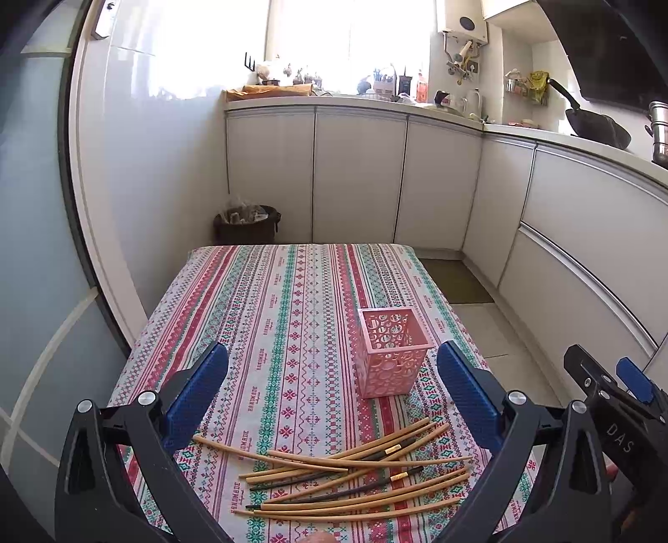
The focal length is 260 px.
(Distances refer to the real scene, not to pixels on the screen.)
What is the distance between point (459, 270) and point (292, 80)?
1.499 meters

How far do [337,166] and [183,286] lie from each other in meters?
0.819

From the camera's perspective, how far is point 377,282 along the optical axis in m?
0.551

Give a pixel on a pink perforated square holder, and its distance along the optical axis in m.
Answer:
(390, 352), 0.264 m

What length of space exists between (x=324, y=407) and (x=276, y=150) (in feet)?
3.341

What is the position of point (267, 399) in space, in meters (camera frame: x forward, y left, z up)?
(0.303, 0.088, -0.165)

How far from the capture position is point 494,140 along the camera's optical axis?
2.861ft

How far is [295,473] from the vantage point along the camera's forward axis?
0.214m

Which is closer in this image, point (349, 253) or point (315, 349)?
point (315, 349)

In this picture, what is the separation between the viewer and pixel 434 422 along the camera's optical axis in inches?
10.67

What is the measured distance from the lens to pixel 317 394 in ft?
1.039

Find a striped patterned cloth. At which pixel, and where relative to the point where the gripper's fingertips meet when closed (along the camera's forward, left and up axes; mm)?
(271,301), offset (350, 120, -18)

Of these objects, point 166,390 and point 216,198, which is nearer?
point 166,390

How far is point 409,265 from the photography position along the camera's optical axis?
620mm

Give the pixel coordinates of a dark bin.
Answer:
(246, 223)

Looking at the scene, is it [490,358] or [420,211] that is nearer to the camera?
[490,358]

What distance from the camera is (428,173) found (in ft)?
3.493

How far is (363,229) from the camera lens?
3.968 feet

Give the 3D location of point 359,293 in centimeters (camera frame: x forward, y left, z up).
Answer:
(51.7, -5.0, -4.0)

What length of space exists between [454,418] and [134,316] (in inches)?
20.76
